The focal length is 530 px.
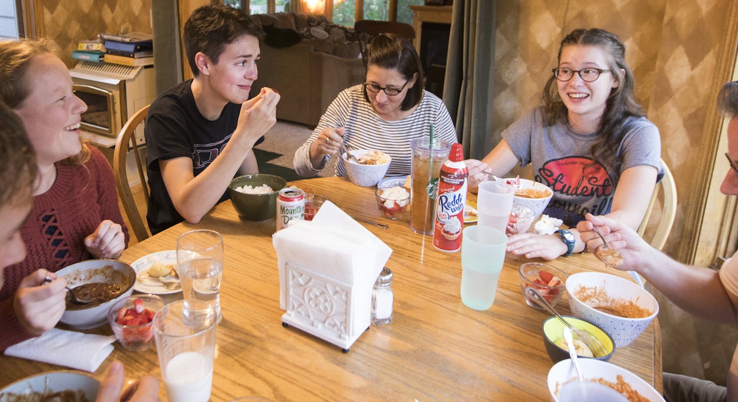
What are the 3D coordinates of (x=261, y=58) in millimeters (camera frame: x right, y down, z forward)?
(-1182, -1571, 5885)

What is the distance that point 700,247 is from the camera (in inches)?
96.8

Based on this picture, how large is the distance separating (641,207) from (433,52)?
18.0ft

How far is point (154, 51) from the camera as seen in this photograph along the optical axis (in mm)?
3842

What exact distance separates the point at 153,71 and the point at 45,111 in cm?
308

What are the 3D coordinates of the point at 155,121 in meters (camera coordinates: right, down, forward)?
(-0.69, -0.26, 1.74)

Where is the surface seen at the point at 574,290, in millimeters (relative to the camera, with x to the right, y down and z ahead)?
(465, 202, 1211)

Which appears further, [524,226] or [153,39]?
[153,39]

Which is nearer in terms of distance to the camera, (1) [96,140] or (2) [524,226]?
(2) [524,226]

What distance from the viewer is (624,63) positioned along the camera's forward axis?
73.1 inches

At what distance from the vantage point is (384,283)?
108 centimetres

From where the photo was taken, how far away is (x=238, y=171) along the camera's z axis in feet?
7.02

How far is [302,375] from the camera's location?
37.1 inches

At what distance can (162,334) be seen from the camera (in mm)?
823

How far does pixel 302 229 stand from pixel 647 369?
70 cm

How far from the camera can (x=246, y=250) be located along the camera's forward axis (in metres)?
1.39

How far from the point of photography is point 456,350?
1.03 metres

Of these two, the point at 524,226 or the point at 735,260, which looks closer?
the point at 735,260

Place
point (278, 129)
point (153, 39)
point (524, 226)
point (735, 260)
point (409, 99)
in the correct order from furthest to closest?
point (278, 129)
point (153, 39)
point (409, 99)
point (524, 226)
point (735, 260)

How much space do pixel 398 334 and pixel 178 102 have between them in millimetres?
1195

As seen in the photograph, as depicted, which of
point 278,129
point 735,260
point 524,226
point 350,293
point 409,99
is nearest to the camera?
point 350,293

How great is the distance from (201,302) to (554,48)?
2610 millimetres

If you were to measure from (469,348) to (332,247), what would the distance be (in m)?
0.34
